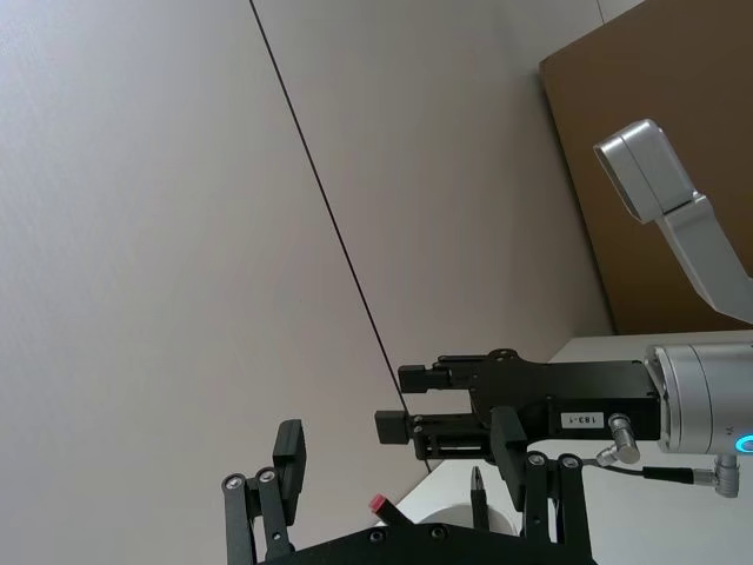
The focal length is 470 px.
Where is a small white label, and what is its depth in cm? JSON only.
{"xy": [571, 418], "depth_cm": 24.2}
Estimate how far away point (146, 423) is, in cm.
39.7
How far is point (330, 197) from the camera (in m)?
0.557
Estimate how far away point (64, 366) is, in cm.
36.7
